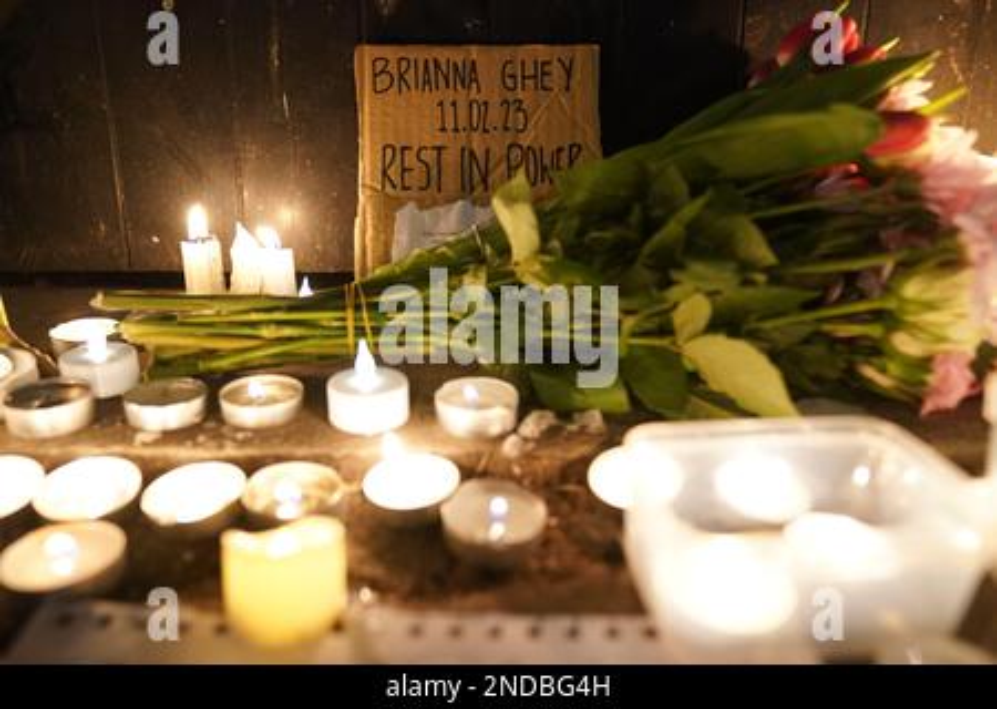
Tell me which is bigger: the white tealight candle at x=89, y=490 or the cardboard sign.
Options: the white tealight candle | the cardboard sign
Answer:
the cardboard sign
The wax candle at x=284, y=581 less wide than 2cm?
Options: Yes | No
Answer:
No
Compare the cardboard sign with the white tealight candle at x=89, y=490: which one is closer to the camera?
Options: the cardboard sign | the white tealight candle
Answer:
the white tealight candle
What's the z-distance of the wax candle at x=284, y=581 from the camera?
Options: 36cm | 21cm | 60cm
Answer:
36cm
